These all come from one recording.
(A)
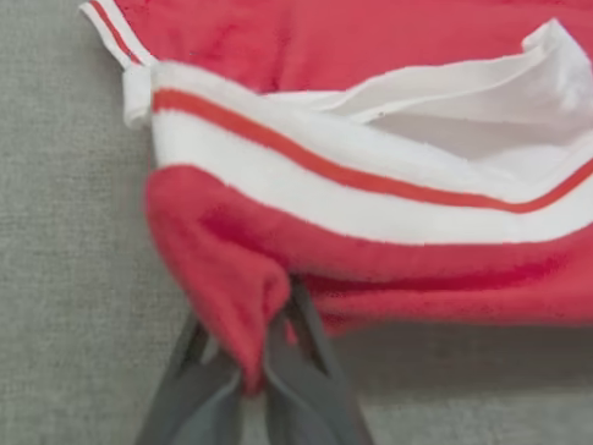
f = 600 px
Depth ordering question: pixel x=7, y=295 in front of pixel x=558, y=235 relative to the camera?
yes
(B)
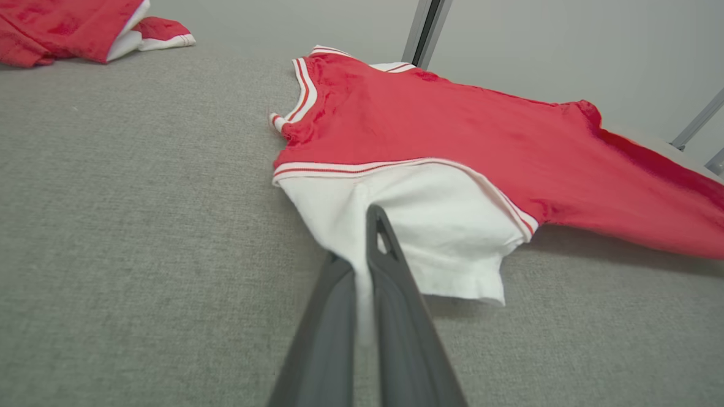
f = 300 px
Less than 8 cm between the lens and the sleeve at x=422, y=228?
no
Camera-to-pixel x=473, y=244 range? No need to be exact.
15 cm
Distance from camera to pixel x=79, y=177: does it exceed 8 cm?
yes
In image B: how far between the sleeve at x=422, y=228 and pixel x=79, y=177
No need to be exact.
20 cm
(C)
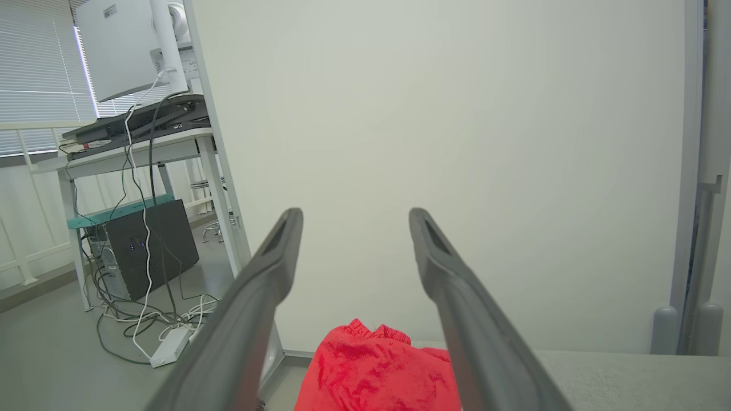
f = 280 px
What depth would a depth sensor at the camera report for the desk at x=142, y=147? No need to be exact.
105 cm
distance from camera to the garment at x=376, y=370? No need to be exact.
31 cm
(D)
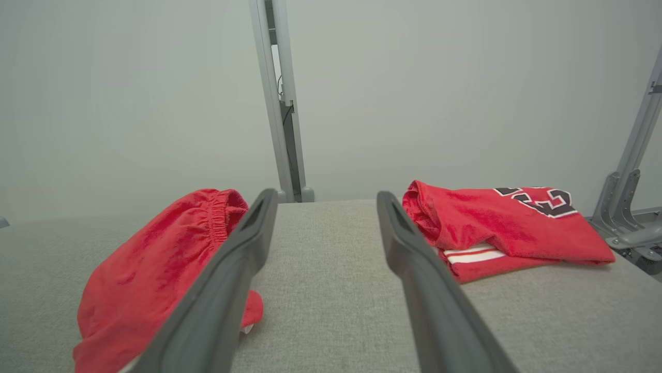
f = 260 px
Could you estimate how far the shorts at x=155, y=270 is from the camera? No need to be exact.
18 cm
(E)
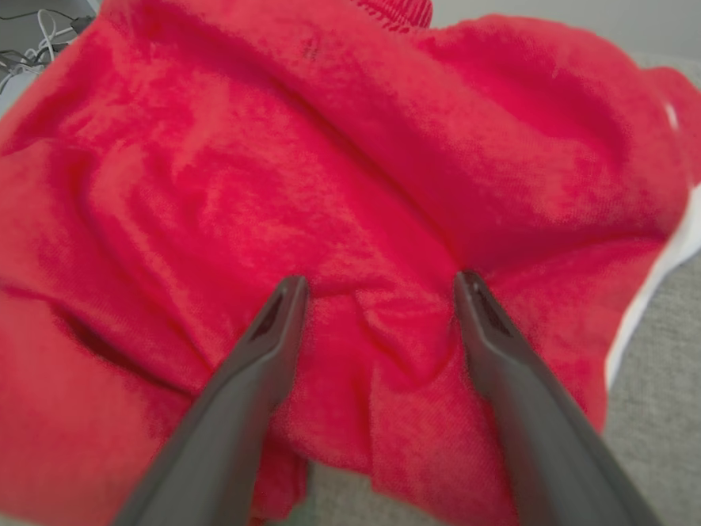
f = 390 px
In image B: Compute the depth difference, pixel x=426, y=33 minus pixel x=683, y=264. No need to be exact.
47 cm
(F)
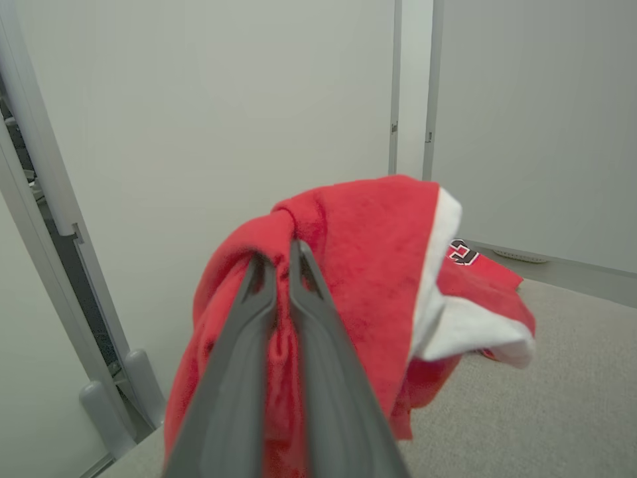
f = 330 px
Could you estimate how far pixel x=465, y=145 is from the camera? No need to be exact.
104 cm
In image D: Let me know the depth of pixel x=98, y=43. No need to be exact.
59 cm
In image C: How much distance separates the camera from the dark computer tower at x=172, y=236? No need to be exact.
178 cm
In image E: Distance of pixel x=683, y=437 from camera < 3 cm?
no
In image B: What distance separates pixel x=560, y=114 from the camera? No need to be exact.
42 cm
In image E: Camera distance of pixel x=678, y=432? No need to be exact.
6 cm
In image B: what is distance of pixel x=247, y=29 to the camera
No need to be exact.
66 cm
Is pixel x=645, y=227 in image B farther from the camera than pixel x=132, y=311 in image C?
no
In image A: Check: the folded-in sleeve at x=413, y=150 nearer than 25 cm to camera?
yes
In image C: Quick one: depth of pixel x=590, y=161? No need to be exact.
51 cm
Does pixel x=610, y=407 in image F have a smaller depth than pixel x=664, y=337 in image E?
no
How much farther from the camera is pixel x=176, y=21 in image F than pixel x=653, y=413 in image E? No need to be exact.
42 cm
